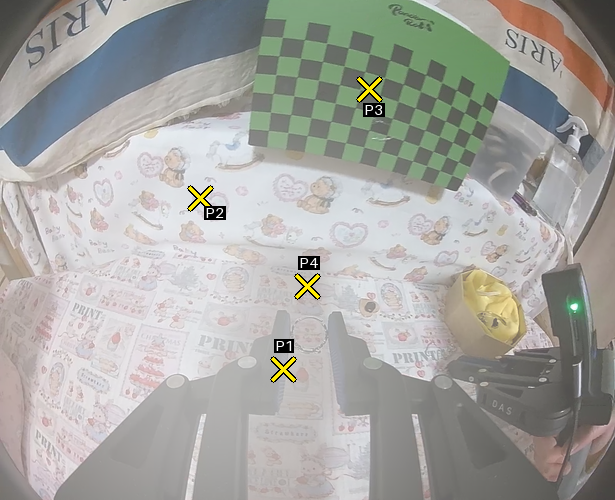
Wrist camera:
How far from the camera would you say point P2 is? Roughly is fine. around 193 millimeters
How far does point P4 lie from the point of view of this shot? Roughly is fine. around 246 millimeters
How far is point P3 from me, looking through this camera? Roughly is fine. around 116 millimeters
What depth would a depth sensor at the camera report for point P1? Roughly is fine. around 82 millimeters
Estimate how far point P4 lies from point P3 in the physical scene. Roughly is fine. around 191 millimeters
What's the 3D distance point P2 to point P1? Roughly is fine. around 169 millimeters
